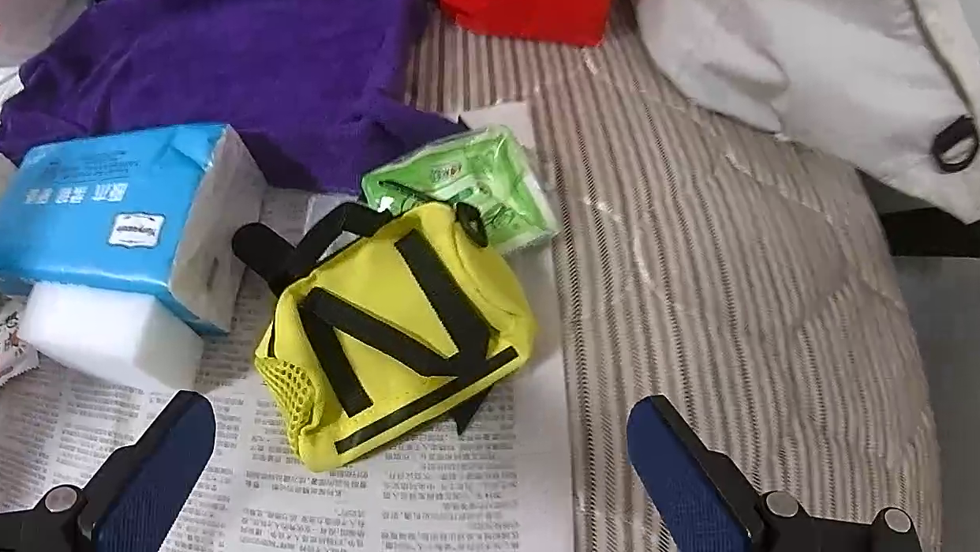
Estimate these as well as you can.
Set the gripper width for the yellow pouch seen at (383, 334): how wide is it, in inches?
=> About 4.1 inches.
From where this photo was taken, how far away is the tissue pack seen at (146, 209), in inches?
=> Approximately 7.1 inches.
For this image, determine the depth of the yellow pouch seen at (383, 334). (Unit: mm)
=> The depth is 180 millimeters.
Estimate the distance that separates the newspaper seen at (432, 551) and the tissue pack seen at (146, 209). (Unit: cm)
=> Approximately 17.7 centimeters.
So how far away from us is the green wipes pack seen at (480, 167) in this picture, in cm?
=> 20.7 centimeters or so.
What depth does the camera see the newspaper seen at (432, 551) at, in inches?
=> It's roughly 6.2 inches from the lens.
